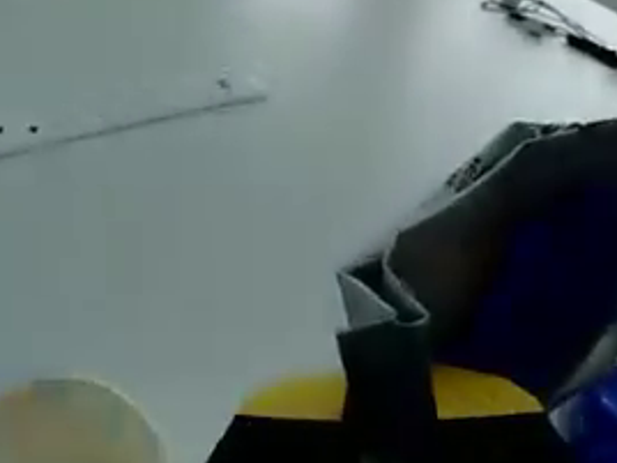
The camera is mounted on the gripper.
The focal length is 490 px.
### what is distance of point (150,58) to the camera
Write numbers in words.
forty-nine centimetres

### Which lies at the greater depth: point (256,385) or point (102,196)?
point (102,196)

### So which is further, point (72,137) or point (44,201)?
point (72,137)

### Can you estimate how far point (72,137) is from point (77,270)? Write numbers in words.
fifteen centimetres

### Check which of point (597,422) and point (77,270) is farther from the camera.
point (77,270)

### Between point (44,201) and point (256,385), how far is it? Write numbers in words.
twenty centimetres

